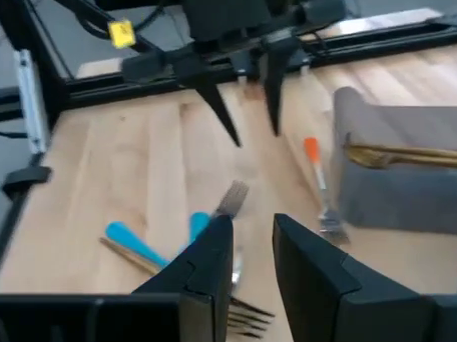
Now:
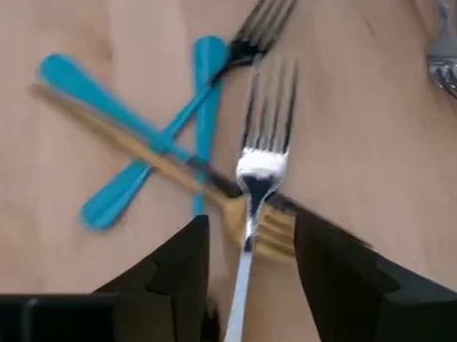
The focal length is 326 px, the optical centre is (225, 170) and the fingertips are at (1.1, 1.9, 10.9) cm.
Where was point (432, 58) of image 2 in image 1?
[320, 221]
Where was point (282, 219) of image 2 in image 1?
[235, 310]
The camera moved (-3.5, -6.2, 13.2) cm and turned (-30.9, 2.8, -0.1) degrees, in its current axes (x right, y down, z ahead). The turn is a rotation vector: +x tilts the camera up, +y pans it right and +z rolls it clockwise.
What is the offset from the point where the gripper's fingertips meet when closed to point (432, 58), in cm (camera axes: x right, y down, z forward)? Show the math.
Same point in image 1: (320, 221)
Lens distortion: small
Without the rotation = (320, 221) rotated by (30.9, -2.8, 0.1) degrees = (308, 39)
Parallax in x = 308 - 432 = -124 px
Pixels from centre = 308 - 225 = 83 px
Depth = (focal length × move right - pixels from centre × move ahead) / parallax = (326 × (-3.5) - 83 × 13.2) / (-124) = (-1141 - 1095.6) / (-124) = -2236.6 / (-124) = 18.0 cm
Right of the camera ≈ 11.6 cm
Down from the camera ≈ -6.3 cm
From the fingertips = (right, down, depth) - fingertips = (11.6, -6.3, 18.0) - (1.1, 1.9, 10.9) = (10.5, -8.2, 7.1) cm
If I closed now, would that point be between the fingertips? no
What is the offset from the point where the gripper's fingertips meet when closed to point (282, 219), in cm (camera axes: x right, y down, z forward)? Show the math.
Same point in image 1: (235, 310)
Lens distortion: small
Without the rotation = (235, 310) rotated by (30.9, -2.8, 0.1) degrees = (218, 126)
Parallax in y = 126 - 219 = -93 px
Pixels from centre = 126 - 170 = -44 px
Depth = (focal length × move down - pixels from centre × move ahead) / parallax = (326 × (-6.2) - (-44) × 13.2) / (-93) = (-2021.2 - (-580.8)) / (-93) = -1440.4 / (-93) = 15.5 cm
Right of the camera = (x - centre x) × depth / focal length = (282 - 225) × 15.5 / 326 = 2.7 cm
Down from the camera = (y - centre y) × depth / focal length = (219 - 170) × 15.5 / 326 = 2.3 cm
From the fingertips = (right, down, depth) - fingertips = (2.7, 2.3, 15.5) - (1.1, 1.9, 10.9) = (1.6, 0.4, 4.6) cm
If I closed now, would that point be between the fingertips? no
